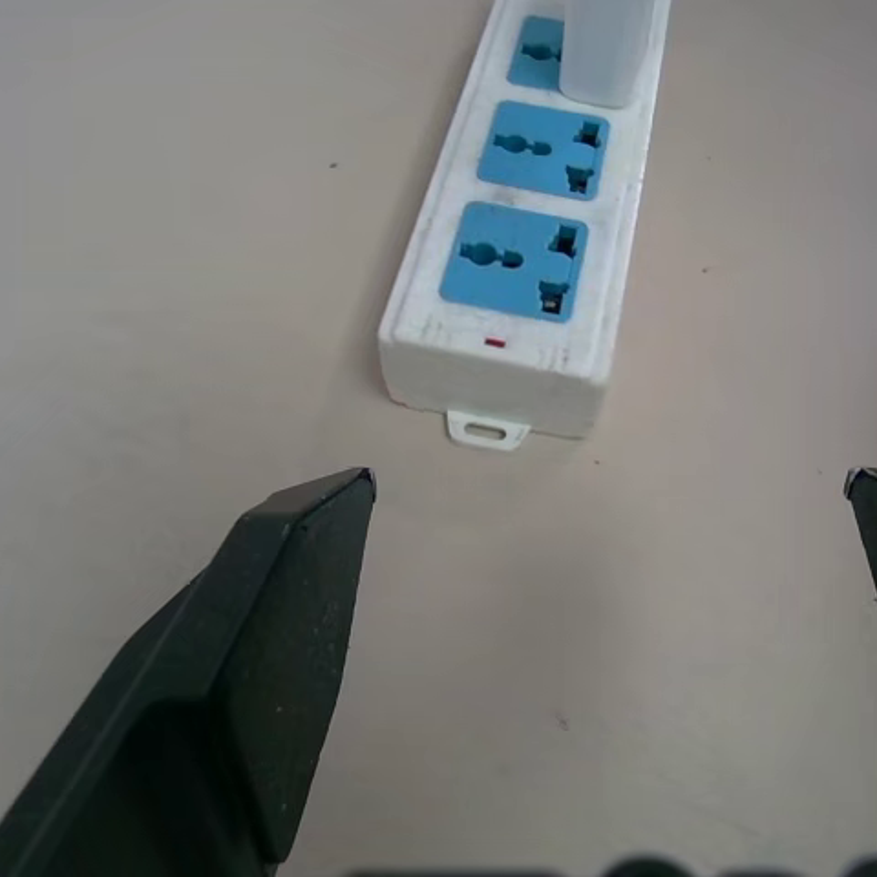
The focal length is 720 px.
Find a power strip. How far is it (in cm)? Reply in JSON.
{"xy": [497, 333], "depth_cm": 18.0}
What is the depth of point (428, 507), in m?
0.185
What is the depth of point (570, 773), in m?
0.158
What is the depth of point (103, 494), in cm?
17.8
